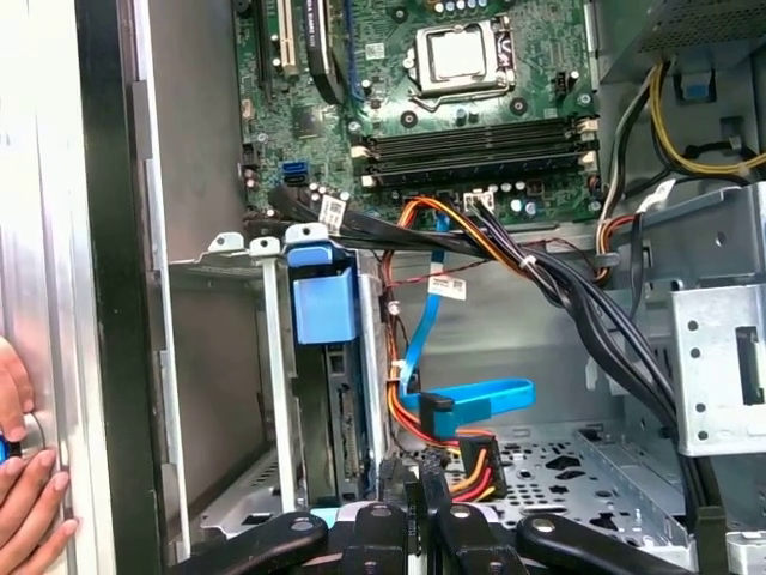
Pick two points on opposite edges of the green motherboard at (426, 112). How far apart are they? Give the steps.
True span ≈ 24.4 cm
Edges: (242, 112), (595, 112)
Span in pixels = 595 − 242 = 353 px
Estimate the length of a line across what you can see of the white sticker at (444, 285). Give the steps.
True span ≈ 2.4 cm
Edges: (429, 282), (466, 290)
Span in pixels = √((466 − 429)² + (290 − 282)²) = 38 px
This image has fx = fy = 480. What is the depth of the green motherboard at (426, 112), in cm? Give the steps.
Depth = focal length × true span / span in pixels = 480 × 24.4 / 353 = 33.2 cm
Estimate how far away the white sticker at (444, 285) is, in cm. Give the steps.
Depth = focal length × true span / span in pixels = 480 × 2.4 / 38 = 30.3 cm
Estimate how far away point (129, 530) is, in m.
0.18
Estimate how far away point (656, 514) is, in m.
0.20
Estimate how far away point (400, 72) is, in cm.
33.0
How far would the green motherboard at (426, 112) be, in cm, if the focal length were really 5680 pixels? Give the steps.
Depth = focal length × true span / span in pixels = 5680 × 24.4 / 353 = 392.6 cm
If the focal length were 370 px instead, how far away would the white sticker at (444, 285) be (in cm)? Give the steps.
Depth = focal length × true span / span in pixels = 370 × 2.4 / 38 = 23.4 cm
